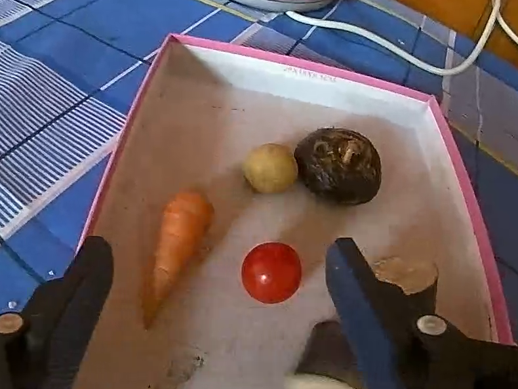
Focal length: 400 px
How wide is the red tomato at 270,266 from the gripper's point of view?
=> My estimate is 2.4 centimeters.
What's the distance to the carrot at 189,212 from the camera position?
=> The camera is 17.4 centimeters from the carrot at 189,212.
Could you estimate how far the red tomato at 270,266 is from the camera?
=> About 15.4 centimeters from the camera.
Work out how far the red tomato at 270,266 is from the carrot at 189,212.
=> ~4.3 centimeters
